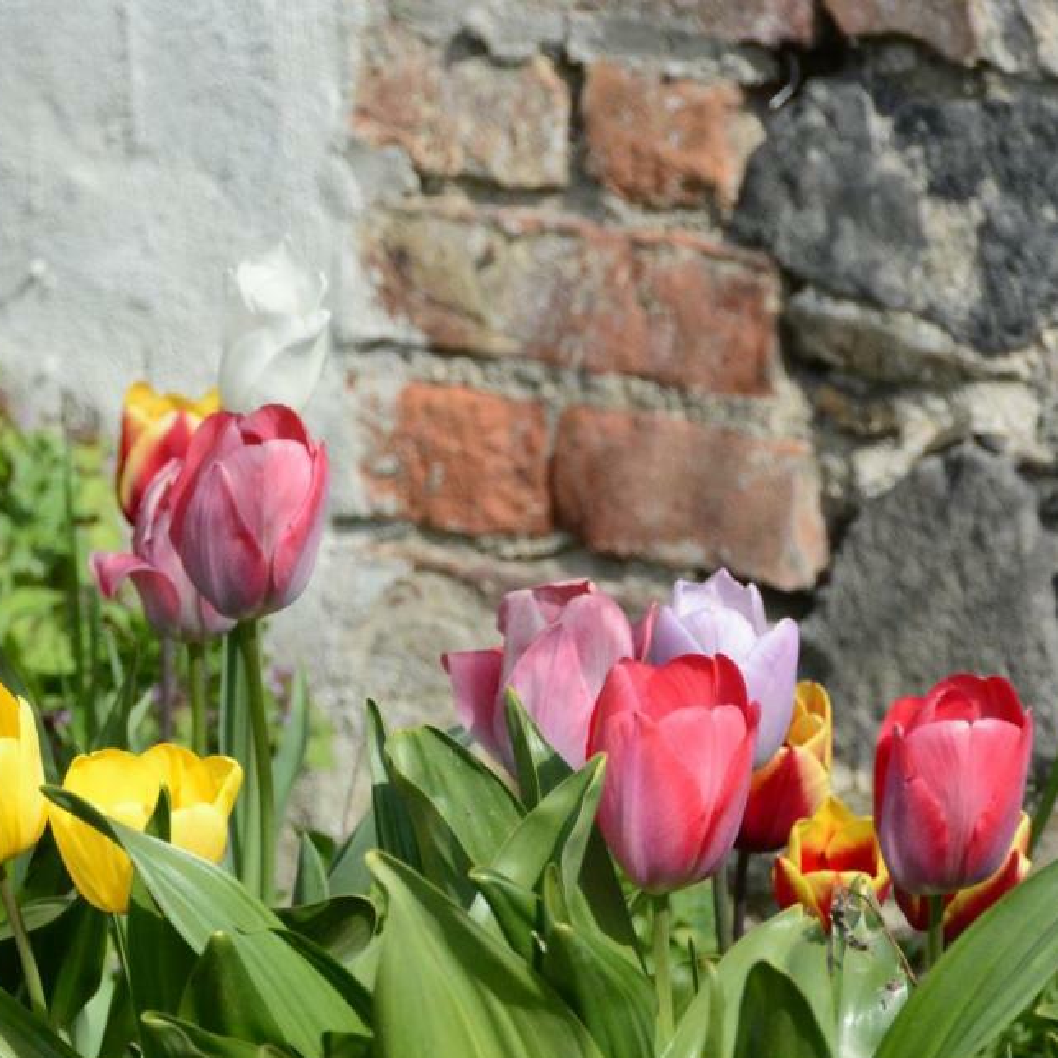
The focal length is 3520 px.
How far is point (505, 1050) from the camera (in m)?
1.027
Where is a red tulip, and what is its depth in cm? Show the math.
Pixel: (674, 766)
Edges: (664, 891), (682, 657)
Size in the image = sqrt((682 - 664)^2 + (891 - 657)^2) = 235 px
Physical size: about 7.3 cm
Depth = focal length * physical size / size in the image = 3520 * 7.3 / 235 = 109.3 cm
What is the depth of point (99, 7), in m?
1.930
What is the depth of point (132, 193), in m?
1.955
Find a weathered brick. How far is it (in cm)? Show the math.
Pixel: (584, 298)
Edges: (370, 255), (772, 331)
Size in the image = sqrt((772 - 370)^2 + (331 - 255)^2) = 409 px
Physical size: about 22.1 cm
Depth = focal length * physical size / size in the image = 3520 * 22.1 / 409 = 190.2 cm
